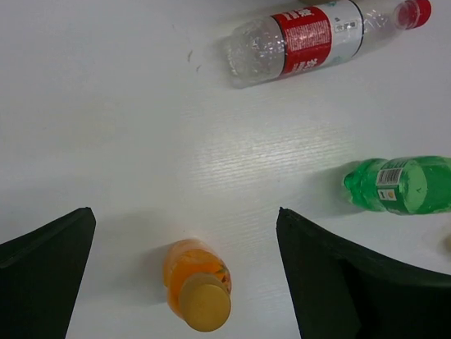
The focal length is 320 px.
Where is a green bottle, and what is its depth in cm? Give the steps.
Location: (403, 185)
Opposite edges: (399, 158), (399, 214)
Apparent span = 214 - 158 = 56 px
True span ~ 5.4 cm
Depth = focal length * true span / apparent span = 320 * 5.4 / 56 = 30.9 cm
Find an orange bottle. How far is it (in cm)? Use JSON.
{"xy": [195, 288], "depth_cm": 24.4}
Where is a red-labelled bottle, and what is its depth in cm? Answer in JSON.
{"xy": [316, 39], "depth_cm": 32.1}
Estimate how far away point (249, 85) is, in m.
0.372
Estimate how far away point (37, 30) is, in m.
0.343
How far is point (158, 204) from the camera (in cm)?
35.5
